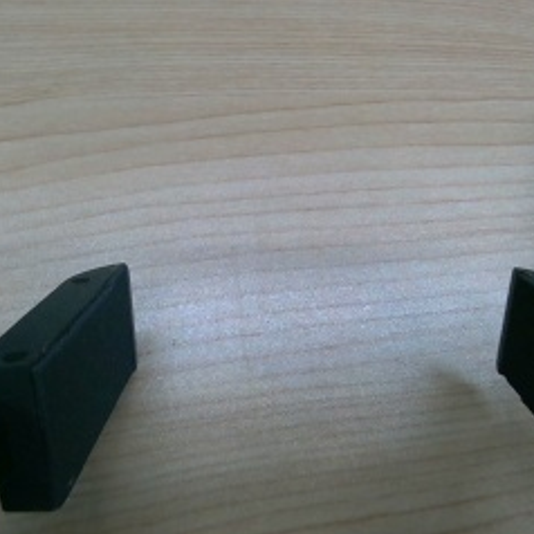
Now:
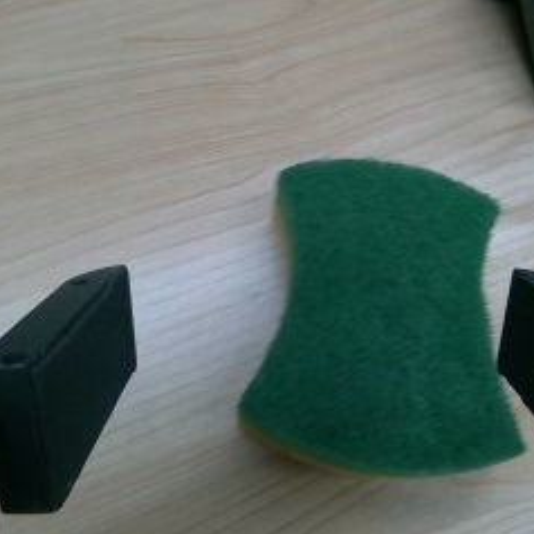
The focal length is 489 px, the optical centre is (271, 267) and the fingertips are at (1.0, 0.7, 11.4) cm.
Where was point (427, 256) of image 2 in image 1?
out of view
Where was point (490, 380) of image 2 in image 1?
out of view
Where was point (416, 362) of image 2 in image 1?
out of view
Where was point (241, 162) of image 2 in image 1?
[531, 77]
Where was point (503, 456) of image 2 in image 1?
out of view
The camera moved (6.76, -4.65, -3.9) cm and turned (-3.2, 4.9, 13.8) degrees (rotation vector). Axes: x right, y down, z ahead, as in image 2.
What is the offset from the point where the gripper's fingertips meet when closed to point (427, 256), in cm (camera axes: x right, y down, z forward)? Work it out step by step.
Match in image 1: out of view, so can't triangulate
Depth by eye ~ 15.2 cm
Right of the camera = (x - centre x) * depth / focal length = (427 - 271) * 15.2 / 489 = 4.8 cm
Down from the camera = (y - centre y) * depth / focal length = (256 - 267) * 15.2 / 489 = -0.3 cm
From the fingertips = (right, down, depth) - fingertips = (4.8, -0.3, 15.2) - (1.0, 0.7, 11.4) = (3.8, -1.0, 3.8) cm
Is that point where the fingertips would close? no
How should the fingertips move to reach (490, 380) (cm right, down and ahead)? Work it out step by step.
Match in image 1: out of view, so can't triangulate
Depth by eye ~ 13.7 cm
Right of the camera = (x - centre x) * depth / focal length = (490 - 271) * 13.7 / 489 = 6.1 cm
Down from the camera = (y - centre y) * depth / focal length = (380 - 267) * 13.7 / 489 = 3.2 cm
From the fingertips = (right, down, depth) - fingertips = (6.1, 3.2, 13.7) - (1.0, 0.7, 11.4) = (5.1, 2.5, 2.3) cm
Is that point where the fingertips would close? no
